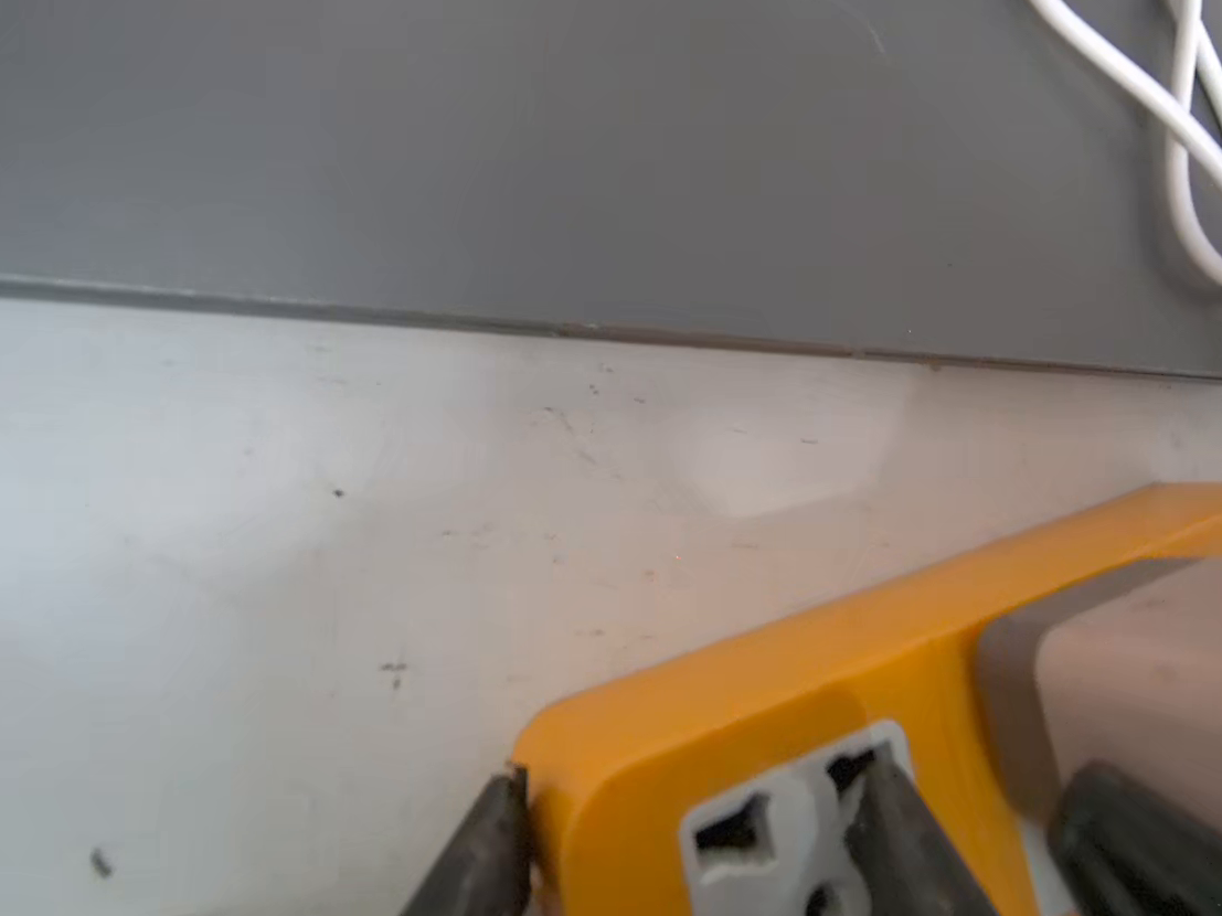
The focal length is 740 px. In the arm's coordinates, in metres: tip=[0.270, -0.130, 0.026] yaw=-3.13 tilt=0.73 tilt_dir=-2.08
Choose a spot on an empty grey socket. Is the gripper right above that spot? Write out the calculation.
Empty grey socket: pixel (765, 872)
Spot straight below the gripper: (685, 805)
Error right in the picture: about 0.006 m
Error up in the picture: about -0.004 m
Picture right, in the arm's axes = (cos(yaw), sin(yaw)) = (cos(-3.13), sin(-3.13)) = (-1.000, -0.012)
Picture up, in the arm's axes = (-sin(yaw), cos(yaw)) = (0.012, -1.000)
Move = error right * picture right + error up * picture up = 0.006 * (-1.000, -0.012) + (-0.004) * (0.012, -1.000) = (-0.006, 0.004) m
Target = tip + move = (0.270, -0.130) + (-0.006, 0.004) = (0.264, -0.126) m
Distance to move = sqrt((-0.006)^2 + 0.004^2) = 0.007 m
Lined up (within 0.02 m)? 0.007 < 0.02, so yes
